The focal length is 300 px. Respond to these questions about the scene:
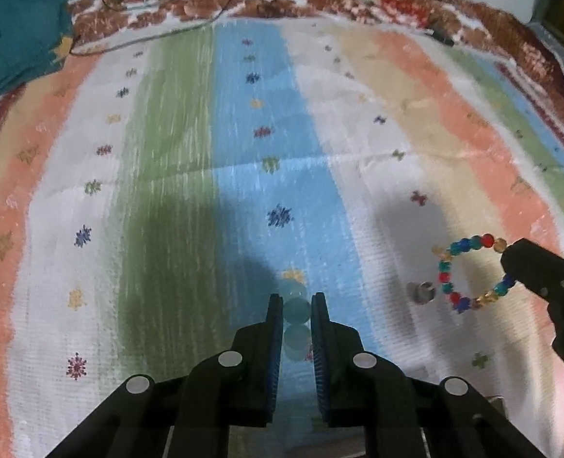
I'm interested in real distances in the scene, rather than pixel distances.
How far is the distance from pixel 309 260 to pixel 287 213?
4.9cm

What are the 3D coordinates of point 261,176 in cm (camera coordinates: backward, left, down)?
(-29.0, 2.1, -5.2)

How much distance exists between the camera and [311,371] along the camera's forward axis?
0.659 feet

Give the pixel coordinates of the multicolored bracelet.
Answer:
(472,273)

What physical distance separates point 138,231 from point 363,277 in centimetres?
20.1

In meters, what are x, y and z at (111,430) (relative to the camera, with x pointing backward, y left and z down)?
(-0.050, 0.042, 0.048)

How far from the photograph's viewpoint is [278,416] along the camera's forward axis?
0.181m

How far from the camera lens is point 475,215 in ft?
0.926

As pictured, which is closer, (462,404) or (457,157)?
(462,404)

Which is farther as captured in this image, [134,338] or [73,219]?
[73,219]

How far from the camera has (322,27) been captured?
0.505 meters

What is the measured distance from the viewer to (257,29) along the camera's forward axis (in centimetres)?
47.4

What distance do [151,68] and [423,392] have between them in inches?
19.69

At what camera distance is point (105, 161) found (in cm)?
28.6

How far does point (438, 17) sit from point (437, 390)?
92.9 cm

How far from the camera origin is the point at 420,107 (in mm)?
377

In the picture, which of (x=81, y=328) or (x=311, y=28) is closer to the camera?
(x=81, y=328)

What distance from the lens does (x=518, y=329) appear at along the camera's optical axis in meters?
0.215
